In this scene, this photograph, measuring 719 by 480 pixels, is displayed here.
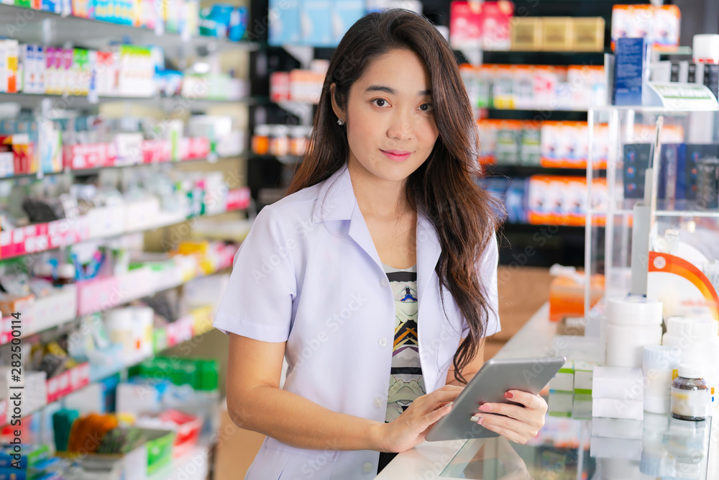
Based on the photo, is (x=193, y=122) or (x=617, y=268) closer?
(x=617, y=268)

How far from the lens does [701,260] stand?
5.90ft

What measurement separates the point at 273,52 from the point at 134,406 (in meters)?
2.70

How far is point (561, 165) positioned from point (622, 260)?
2539 millimetres

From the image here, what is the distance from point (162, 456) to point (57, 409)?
0.52 meters

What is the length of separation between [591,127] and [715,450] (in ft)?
3.28

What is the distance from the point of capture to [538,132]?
4887 mm

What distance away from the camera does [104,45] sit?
11.4 ft

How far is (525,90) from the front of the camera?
484 cm

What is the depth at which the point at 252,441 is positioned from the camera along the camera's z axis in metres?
3.42

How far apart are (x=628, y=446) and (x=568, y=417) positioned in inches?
7.8

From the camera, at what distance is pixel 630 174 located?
2.10 metres

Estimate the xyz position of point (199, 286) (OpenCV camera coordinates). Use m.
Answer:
(-0.97, 0.28, 4.40)

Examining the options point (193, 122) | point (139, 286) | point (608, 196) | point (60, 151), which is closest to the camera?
point (608, 196)

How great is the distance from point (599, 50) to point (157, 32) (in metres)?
2.82

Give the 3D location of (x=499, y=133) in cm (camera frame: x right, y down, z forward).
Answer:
(95, -72, 493)

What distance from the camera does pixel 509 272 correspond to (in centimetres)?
496

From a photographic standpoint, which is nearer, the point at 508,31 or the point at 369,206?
the point at 369,206

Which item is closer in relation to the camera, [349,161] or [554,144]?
[349,161]

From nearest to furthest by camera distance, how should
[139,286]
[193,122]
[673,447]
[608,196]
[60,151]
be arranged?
[673,447], [608,196], [60,151], [139,286], [193,122]

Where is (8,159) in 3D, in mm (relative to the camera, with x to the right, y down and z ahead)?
(-1283, -294, 2646)

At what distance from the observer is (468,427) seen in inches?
52.6

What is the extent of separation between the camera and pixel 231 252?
181 inches
